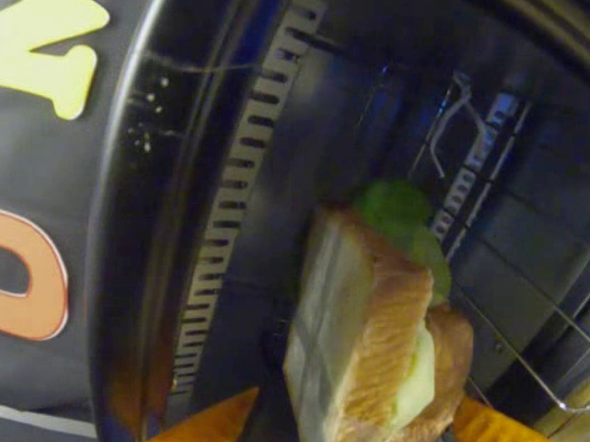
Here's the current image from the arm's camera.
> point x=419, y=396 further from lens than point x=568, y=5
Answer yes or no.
yes
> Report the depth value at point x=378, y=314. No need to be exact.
4 inches
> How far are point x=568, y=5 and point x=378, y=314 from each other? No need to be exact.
4 inches
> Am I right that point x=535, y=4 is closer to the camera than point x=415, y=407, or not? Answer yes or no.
yes
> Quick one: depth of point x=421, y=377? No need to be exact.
4 inches
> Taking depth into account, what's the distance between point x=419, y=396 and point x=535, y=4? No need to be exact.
5 inches
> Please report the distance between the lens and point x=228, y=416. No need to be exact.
5 inches
